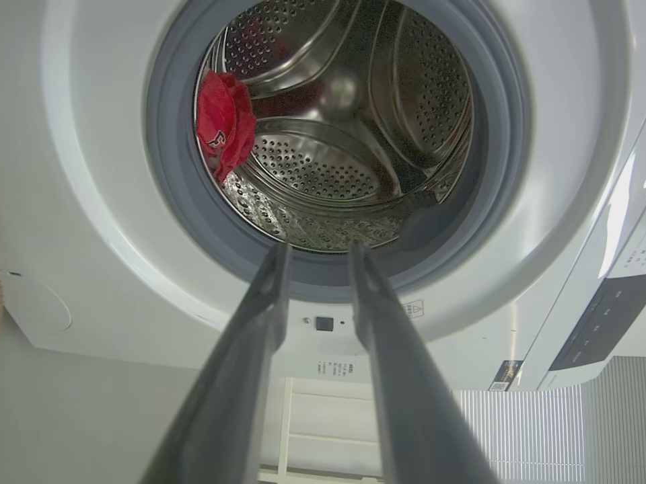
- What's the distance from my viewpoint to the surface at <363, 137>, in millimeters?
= 674
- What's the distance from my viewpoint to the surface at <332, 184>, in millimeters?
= 753
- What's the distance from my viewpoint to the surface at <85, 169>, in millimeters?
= 330
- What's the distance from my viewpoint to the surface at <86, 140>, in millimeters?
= 315
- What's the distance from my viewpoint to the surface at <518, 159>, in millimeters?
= 290
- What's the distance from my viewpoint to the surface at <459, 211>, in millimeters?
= 336
